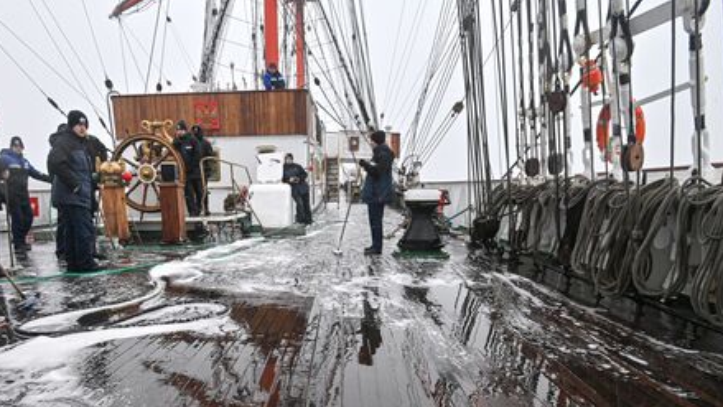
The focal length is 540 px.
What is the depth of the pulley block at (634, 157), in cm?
389.1
